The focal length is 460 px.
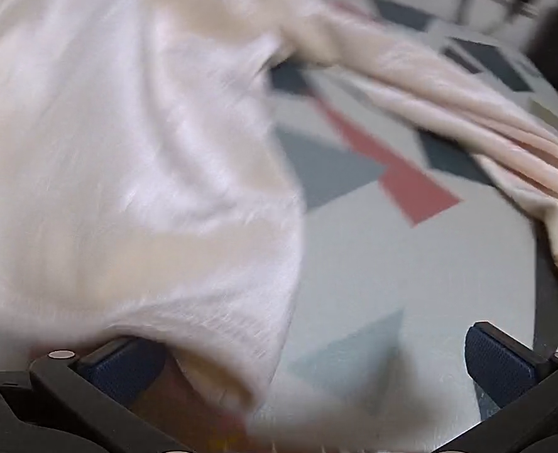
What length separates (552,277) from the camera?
255 millimetres

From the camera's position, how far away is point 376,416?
167 mm

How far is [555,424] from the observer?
65 mm

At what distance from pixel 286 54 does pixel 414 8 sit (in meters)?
0.367

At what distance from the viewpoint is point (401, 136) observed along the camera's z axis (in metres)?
0.324

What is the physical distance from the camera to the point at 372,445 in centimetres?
15.7

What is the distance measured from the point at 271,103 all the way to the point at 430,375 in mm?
200

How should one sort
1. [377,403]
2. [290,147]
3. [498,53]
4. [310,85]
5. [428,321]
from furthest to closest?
[498,53] > [310,85] > [290,147] > [428,321] > [377,403]

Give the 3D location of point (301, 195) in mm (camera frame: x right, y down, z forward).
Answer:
(12, -16, 249)

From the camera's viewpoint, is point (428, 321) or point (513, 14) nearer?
point (428, 321)

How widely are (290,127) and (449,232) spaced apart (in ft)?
0.385

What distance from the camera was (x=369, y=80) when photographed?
0.343 m

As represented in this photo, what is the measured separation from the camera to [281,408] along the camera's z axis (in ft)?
0.525

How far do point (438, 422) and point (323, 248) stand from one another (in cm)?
9.8

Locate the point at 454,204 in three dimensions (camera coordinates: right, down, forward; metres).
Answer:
(0.110, -0.014, 0.283)

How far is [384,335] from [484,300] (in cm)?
7.0

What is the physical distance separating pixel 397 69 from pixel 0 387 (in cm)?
32.3

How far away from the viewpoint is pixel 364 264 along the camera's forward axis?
22.7 centimetres

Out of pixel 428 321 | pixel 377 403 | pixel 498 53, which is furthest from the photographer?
pixel 498 53

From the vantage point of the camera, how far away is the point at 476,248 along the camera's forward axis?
0.846 feet

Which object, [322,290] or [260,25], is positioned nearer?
[322,290]

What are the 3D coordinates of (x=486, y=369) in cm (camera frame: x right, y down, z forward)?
(5.4, 3.8, 11.3)

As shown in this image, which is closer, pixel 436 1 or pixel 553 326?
pixel 553 326
